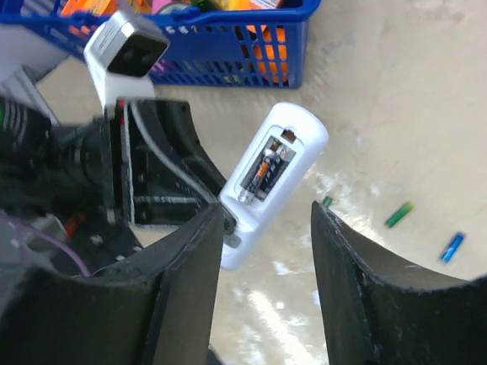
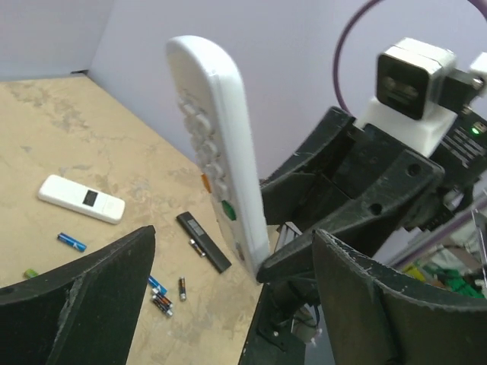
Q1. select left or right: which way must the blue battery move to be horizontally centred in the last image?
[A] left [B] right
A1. B

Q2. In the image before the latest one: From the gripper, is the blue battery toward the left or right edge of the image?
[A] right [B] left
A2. A

